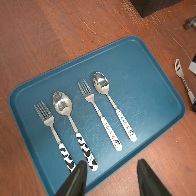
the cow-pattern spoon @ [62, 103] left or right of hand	left
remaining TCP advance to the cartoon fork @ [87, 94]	18.4 centimeters
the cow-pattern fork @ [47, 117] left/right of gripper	left
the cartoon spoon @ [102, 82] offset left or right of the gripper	left 2.9 centimeters
